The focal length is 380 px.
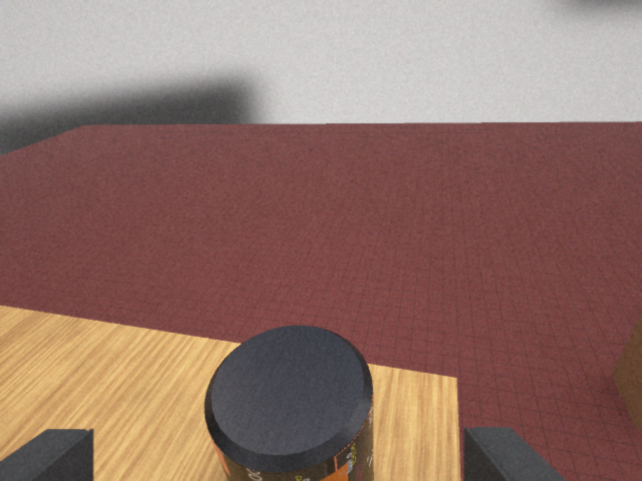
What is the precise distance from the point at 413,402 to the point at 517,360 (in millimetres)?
1329

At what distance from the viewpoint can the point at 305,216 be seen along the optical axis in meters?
2.46

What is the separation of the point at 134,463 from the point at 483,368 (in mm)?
1360

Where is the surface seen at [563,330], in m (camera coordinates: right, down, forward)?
(0.952, 0.353, 1.490)

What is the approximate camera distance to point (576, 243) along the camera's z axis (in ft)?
6.50

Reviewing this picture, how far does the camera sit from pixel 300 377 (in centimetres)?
16.6

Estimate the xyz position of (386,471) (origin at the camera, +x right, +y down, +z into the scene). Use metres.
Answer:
(0.041, 0.143, 0.235)

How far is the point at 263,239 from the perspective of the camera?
7.388 feet

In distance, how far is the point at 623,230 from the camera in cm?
204.3

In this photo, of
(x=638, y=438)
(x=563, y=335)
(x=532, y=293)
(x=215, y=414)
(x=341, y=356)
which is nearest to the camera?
(x=215, y=414)

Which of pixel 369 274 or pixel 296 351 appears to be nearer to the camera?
pixel 296 351

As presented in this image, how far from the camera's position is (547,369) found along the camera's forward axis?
4.411ft

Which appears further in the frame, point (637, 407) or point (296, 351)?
point (637, 407)

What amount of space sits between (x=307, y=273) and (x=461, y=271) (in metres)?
0.76

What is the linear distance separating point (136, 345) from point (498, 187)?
2688 mm

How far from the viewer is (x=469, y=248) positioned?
6.619ft

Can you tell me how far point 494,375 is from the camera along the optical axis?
52.76 inches
